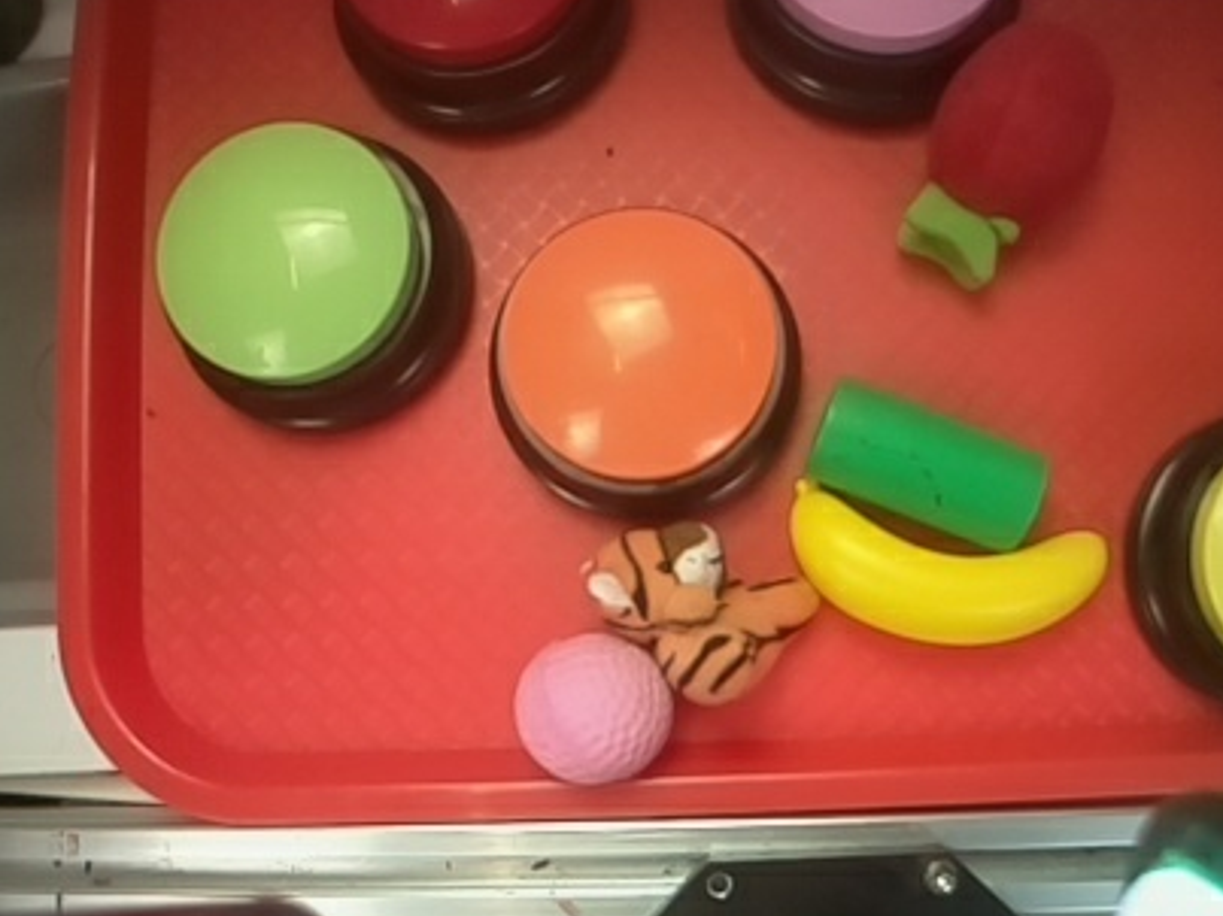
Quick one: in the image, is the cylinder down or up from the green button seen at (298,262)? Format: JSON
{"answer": "down"}
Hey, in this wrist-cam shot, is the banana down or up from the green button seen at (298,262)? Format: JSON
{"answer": "down"}
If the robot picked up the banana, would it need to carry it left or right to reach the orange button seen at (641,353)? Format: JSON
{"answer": "left"}
